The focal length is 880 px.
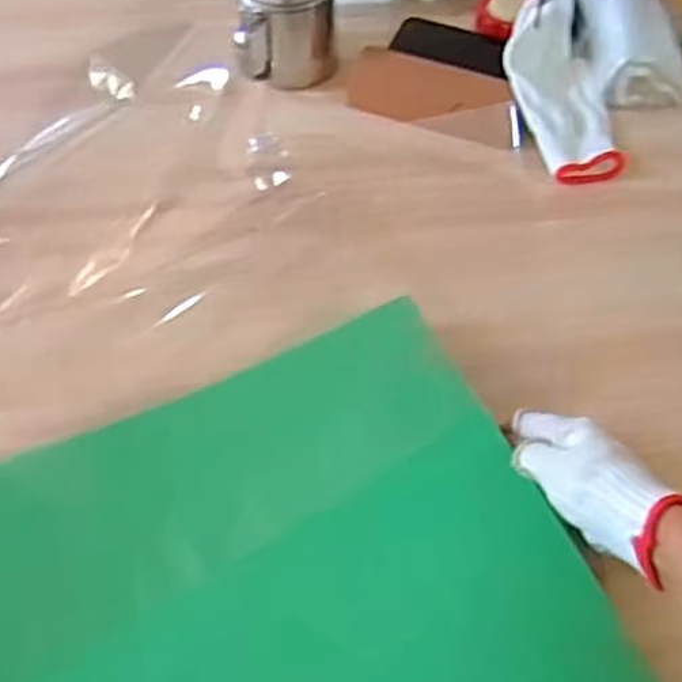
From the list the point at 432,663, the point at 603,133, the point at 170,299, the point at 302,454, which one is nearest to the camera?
the point at 432,663

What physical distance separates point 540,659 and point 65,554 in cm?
28.7

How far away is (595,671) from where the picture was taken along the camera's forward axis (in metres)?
0.500

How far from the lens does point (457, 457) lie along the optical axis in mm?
569

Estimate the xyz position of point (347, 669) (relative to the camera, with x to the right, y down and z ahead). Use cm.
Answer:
(0.5, 19.6, 53.5)

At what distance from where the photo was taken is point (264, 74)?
2.786 feet

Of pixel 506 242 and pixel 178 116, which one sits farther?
pixel 178 116

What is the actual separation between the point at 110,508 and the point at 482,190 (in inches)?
17.40

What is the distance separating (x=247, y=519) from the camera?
1.879 feet

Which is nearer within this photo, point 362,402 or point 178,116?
point 362,402

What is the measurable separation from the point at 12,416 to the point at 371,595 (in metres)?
0.295

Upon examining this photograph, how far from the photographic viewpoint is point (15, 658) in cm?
51.9

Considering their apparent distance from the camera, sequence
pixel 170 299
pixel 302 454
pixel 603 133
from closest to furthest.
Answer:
pixel 302 454, pixel 170 299, pixel 603 133

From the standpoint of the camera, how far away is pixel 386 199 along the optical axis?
85.7cm

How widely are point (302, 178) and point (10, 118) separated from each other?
0.951 feet

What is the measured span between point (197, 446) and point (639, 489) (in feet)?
0.920

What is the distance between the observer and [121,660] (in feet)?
1.744

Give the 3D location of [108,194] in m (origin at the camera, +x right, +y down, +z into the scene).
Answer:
(-0.195, -0.125, 0.781)

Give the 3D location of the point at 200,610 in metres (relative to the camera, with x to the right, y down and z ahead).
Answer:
(-0.082, 0.161, 0.548)

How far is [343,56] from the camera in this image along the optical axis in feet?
3.016

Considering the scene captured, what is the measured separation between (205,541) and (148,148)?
393 mm

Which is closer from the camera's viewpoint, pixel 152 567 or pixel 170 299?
pixel 152 567

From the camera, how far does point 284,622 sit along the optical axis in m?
0.547
